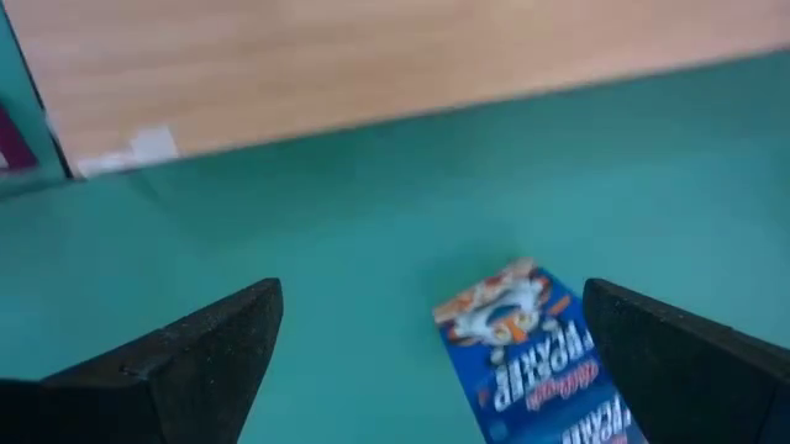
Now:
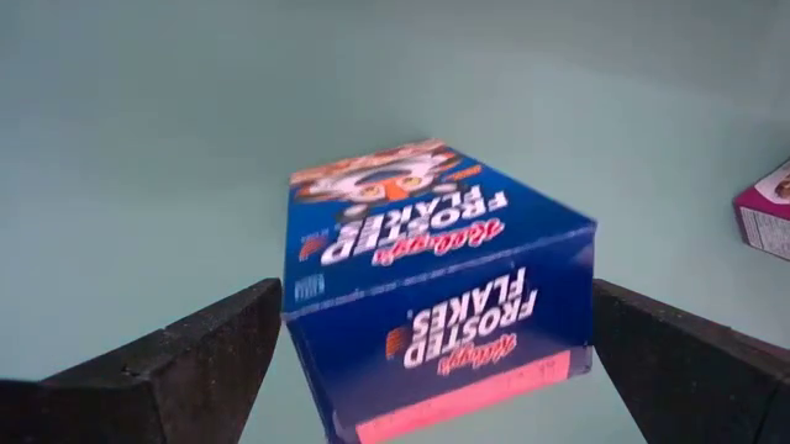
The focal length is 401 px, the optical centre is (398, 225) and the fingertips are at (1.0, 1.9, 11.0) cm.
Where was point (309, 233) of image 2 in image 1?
[476, 382]
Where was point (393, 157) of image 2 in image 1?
[501, 286]
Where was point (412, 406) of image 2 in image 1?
out of view
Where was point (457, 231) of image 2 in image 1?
[570, 374]
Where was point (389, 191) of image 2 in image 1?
[513, 332]
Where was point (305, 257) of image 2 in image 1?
[484, 405]
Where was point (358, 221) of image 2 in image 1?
[503, 367]
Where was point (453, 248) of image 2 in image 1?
[572, 392]
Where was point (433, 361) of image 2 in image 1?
out of view
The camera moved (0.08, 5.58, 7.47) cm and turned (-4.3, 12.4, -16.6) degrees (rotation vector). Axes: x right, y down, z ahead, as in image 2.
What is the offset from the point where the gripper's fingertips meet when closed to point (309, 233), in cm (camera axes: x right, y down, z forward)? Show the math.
Match in image 1: (476, 382)
Lens distortion: small
Corrected for the turn = (476, 382) rotated by (4.3, -12.4, 16.6) degrees = (346, 350)
Disparity in y = 350 - 233 = 117 px
Pixels from centre = 350 - 225 = 125 px
Depth = (focal length * move down - pixels from centre * move ahead) / disparity = (401 * 5.58 - 125 * 7.47) / 117 = (2237.58 - 933.75) / 117 = 1303.83 / 117 = 11.1 cm
Right of the camera = (x - centre x) * depth / focal length = (309 - 398) * 11.1 / 401 = -2.5 cm
Down from the camera = (y - centre y) * depth / focal length = (233 - 225) * 11.1 / 401 = 0.2 cm
From the fingertips = (right, down, depth) - fingertips = (-2.5, 0.2, 11.1) - (1.0, 1.9, 11.0) = (-3.5, -1.7, 0.1) cm
Is that point where the fingertips would close? maybe
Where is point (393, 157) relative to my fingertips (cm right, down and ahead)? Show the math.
Match in image 1: (501, 286)
Lens distortion: small
Corrected for the turn = (501, 286) rotated by (4.3, -12.4, 16.6) degrees = (396, 268)
Disparity in y = 268 - 157 = 111 px
Pixels from centre = 268 - 225 = 43 px
Depth = (focal length * move down - pixels from centre * move ahead) / disparity = (401 * 5.58 - 43 * 7.47) / 111 = (2237.58 - 321.21) / 111 = 1916.37 / 111 = 17.3 cm
Right of the camera = (x - centre x) * depth / focal length = (393 - 398) * 17.3 / 401 = -0.2 cm
Down from the camera = (y - centre y) * depth / focal length = (157 - 225) * 17.3 / 401 = -2.9 cm
From the fingertips = (right, down, depth) - fingertips = (-0.2, -2.9, 17.3) - (1.0, 1.9, 11.0) = (-1.2, -4.8, 6.3) cm
Is that point where the fingertips would close? no
